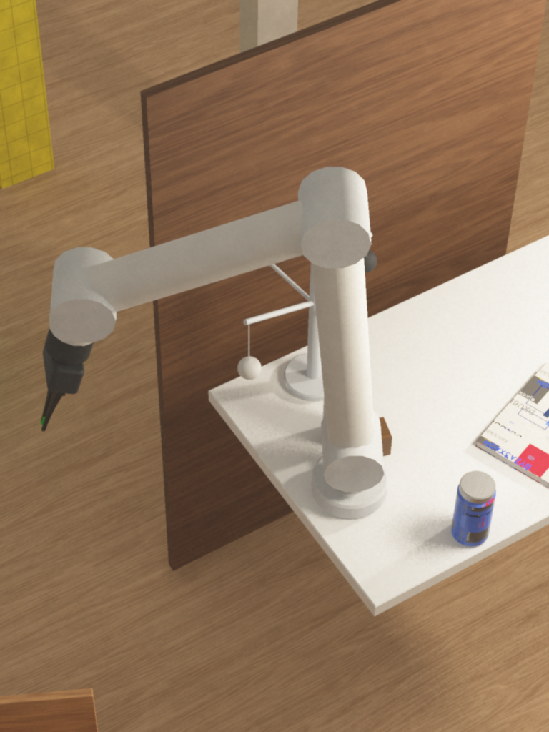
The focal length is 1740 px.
<question>Depth of the point at (307, 240) from the viewer? No need to be exact.</question>
<answer>around 2.4 m</answer>
<question>Checking: how far is the jar near (473, 508) from my camera right now? No need to be exact.</question>
<answer>around 2.8 m</answer>
<question>How far does the camera sit from the ball near (249, 368)? No need to be exact.</question>
<answer>around 2.9 m</answer>
<question>Figure out whether the point at (251, 245) or the point at (503, 439) is nearer the camera.</question>
<answer>the point at (251, 245)</answer>
<question>In three-dimensional space, how far apart are the jar near (473, 508) and the ball near (249, 368)? No need to be exact.</question>
<answer>around 0.4 m</answer>
<question>At what distance from the camera does the point at (309, 301) appear? No need to be exact.</question>
<answer>around 2.9 m</answer>
